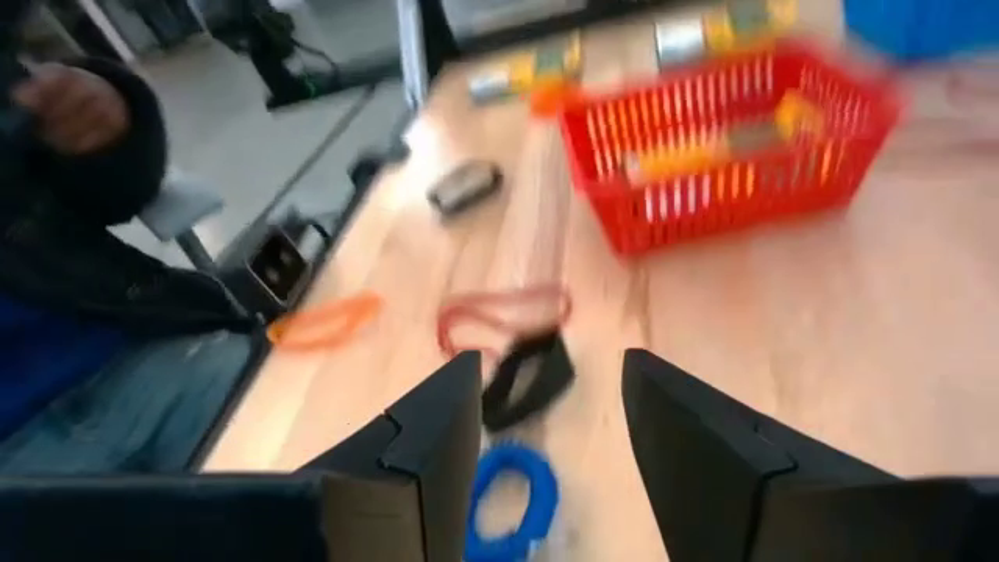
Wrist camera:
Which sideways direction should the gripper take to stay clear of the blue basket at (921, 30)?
Left.

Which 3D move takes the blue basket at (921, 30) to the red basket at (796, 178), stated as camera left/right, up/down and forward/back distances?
Left 5.2 in, then down 4.5 in, then back 3.2 in.

